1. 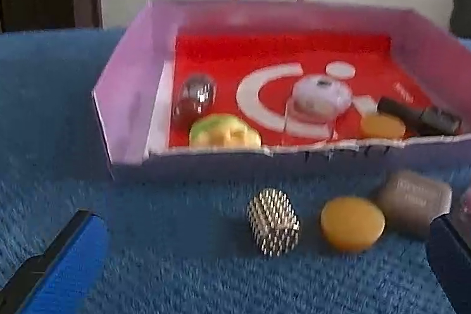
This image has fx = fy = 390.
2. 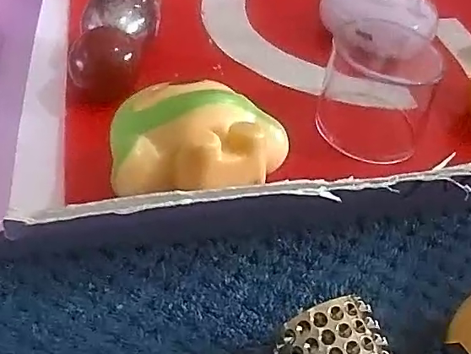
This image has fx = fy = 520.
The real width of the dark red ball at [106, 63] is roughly 2.5 centimeters.
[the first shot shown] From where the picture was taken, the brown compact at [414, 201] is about 22.6 centimeters away.
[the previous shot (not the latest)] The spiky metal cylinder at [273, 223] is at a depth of 20.4 centimeters.
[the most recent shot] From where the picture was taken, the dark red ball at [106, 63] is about 17.3 centimeters away.
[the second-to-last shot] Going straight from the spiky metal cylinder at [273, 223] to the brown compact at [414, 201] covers 9.2 centimeters.
